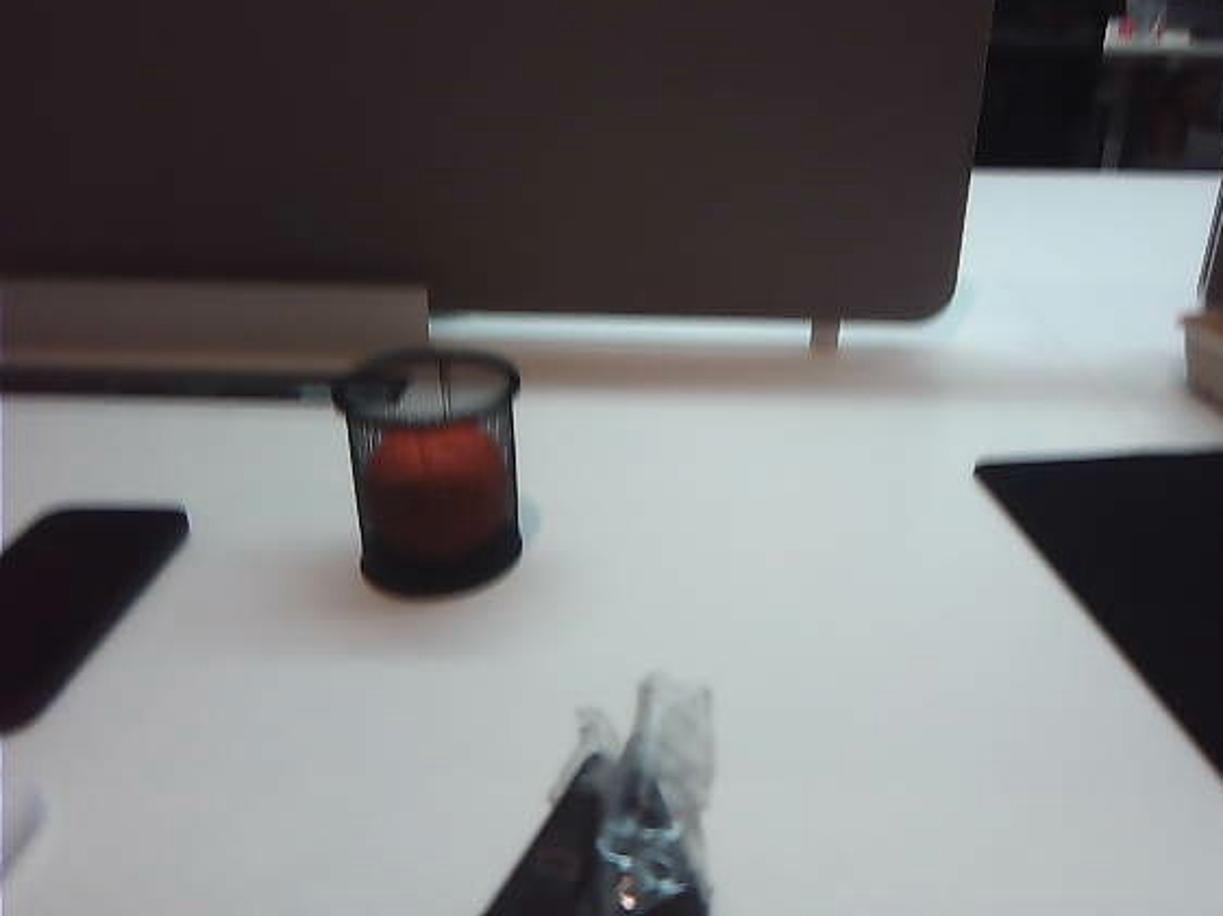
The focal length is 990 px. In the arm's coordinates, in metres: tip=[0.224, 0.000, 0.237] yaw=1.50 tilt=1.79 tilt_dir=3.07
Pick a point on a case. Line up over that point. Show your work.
Case: pixel (9, 830)
Where the gripper would land: below the image
Offset right in the image ≈ -0.249 m
Offset up in the image ≈ 0.205 m
Image right, in the arm's axes = (cos(yaw), sin(yaw)) = (cos(1.50), sin(1.50)) = (0.071, 0.997)
Image up, in the arm's axes = (-sin(yaw), cos(yaw)) = (-0.997, 0.071)
Move = offset right · image right + offset up · image up = -0.249 · (0.071, 0.997) + 0.205 · (-0.997, 0.071) = (-0.222, -0.234) m
New position = tip + move = (0.224, 0.000) + (-0.222, -0.234) = (0.002, -0.234) m
Length of the move = √((-0.222)² + (-0.234)²) = 0.323 m
Lined up before moving (within 0.02 m)? 0.323 ≥ 0.02, so no
